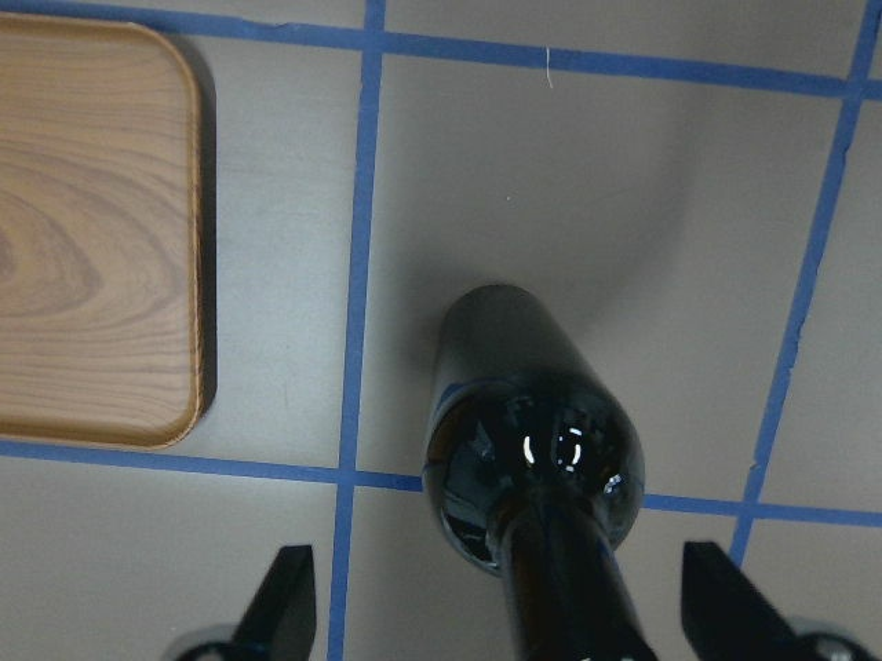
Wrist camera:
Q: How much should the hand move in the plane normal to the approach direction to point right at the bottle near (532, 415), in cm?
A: 1.4 centimetres right, 2.9 centimetres up
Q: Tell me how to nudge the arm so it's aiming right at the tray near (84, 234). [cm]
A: 20.4 centimetres left, 9.0 centimetres up
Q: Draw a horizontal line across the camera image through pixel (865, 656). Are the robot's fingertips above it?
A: Yes
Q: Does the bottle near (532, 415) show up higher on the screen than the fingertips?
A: Yes
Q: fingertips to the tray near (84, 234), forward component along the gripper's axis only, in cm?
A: Around 18.8 centimetres
